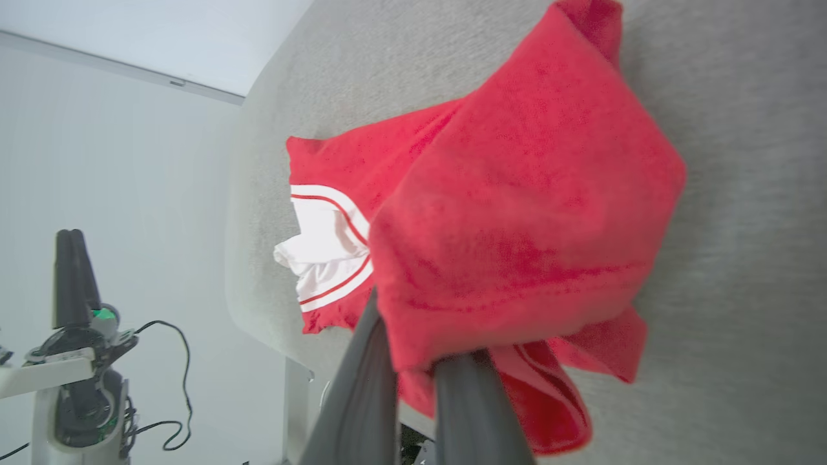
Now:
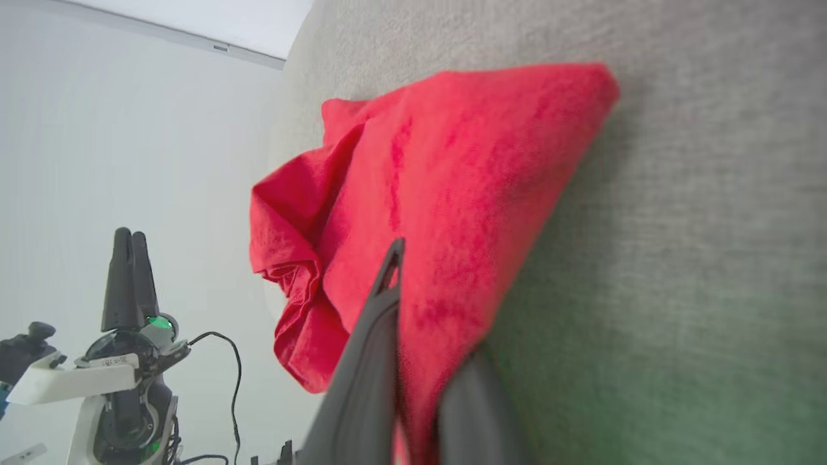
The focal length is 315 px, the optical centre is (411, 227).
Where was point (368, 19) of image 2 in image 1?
[323, 81]
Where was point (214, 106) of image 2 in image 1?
[171, 136]
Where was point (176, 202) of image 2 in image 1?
[132, 228]
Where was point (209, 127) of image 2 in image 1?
[166, 156]
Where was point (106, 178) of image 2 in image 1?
[61, 206]
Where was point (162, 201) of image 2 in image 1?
[117, 228]
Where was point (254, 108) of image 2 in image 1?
[210, 138]
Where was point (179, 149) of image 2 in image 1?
[136, 177]
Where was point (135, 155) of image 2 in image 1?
[91, 184]
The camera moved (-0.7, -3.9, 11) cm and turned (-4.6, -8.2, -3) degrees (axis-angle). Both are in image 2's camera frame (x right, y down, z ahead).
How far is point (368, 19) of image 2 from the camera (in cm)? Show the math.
Match in image 1: (323, 81)
Lens distortion: small
With the camera's turn undone = (323, 81) rotated by (4.6, 8.2, 3) degrees = (376, 50)
Parallax in y = 50 − 19 = 31 px
Pixels from centre = 50 − 227 = -177 px
Depth = (focal length × move down − pixels from centre × move ahead) / parallax = (315 × (-3.9) − (-177) × 11) / 31 = (-1228.5 − (-1947)) / 31 = 718.5 / 31 = 23.2 cm
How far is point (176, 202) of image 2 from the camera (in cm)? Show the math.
Match in image 1: (132, 228)
Lens distortion: too large to triangulate
Depth by eye ≈ 84.7 cm
